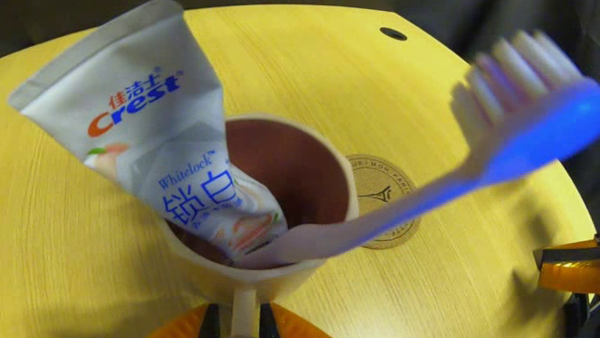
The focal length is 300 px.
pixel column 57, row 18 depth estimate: 0.26 m
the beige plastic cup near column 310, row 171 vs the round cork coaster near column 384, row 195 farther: the round cork coaster
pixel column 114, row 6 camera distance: 0.30 m
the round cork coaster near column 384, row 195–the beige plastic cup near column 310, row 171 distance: 0.11 m
